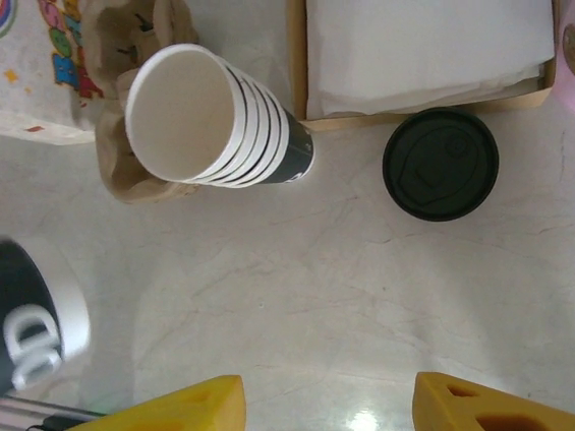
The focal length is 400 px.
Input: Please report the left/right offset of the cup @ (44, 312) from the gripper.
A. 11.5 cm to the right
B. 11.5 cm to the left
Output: B. 11.5 cm to the left
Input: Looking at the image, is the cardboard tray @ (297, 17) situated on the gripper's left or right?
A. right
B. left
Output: B. left
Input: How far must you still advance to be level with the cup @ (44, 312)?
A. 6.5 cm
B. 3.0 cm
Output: A. 6.5 cm
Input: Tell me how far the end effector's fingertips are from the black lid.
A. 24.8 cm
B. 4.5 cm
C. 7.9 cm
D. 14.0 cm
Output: A. 24.8 cm
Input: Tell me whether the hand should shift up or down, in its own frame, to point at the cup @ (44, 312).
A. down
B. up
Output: A. down
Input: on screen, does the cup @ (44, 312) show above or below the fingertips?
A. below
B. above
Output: B. above
